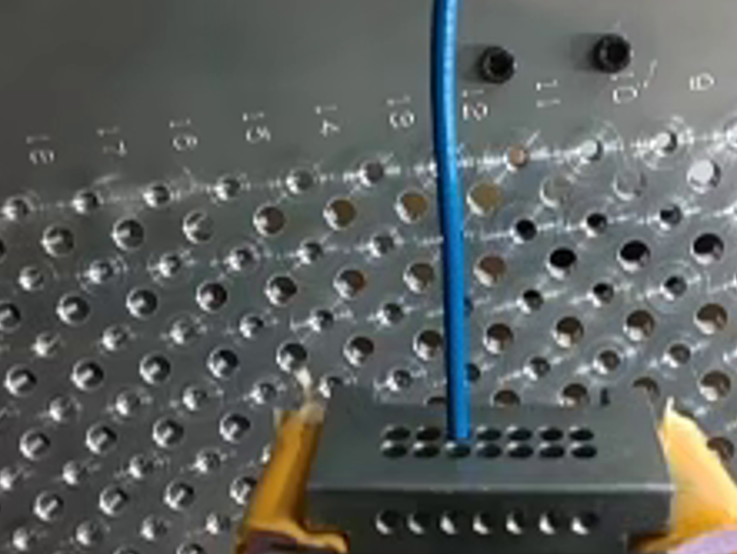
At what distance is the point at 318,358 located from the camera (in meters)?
0.292

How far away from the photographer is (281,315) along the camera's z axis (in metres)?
0.290

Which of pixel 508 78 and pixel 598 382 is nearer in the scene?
pixel 508 78

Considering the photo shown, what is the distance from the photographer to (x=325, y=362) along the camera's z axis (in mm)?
292

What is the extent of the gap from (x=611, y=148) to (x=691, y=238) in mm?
33

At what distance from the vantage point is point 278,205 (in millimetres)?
283

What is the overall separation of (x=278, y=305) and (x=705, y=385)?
0.125 m

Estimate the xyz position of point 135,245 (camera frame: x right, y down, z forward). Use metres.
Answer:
(-0.065, -0.009, 0.293)

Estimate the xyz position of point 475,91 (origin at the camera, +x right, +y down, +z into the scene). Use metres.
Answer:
(0.029, -0.049, 0.268)

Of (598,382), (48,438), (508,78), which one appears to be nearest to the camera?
(508,78)

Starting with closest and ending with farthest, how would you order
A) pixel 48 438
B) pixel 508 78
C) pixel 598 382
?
1. pixel 508 78
2. pixel 598 382
3. pixel 48 438

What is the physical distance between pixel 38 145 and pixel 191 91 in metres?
0.046

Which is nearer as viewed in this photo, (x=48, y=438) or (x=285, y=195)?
(x=285, y=195)

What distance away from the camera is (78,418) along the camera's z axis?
1.004 feet

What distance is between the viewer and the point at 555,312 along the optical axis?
0.278m

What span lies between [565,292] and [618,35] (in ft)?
0.231

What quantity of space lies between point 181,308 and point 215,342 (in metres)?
0.013

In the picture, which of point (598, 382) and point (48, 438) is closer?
point (598, 382)

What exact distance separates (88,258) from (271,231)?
0.053 metres

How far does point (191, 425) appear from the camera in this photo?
11.88 inches

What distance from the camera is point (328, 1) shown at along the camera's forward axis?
268 millimetres

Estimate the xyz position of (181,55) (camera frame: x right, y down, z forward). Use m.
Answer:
(-0.049, -0.059, 0.277)

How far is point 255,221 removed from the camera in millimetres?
285
